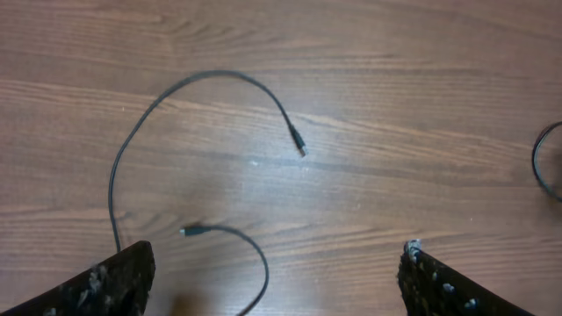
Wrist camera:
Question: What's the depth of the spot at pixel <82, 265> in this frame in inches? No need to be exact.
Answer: 14 inches.

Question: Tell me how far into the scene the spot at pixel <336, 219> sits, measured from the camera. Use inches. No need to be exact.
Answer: 17 inches.

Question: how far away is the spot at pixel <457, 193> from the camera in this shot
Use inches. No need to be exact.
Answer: 18 inches.

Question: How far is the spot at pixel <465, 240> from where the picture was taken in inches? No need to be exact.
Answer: 18 inches.

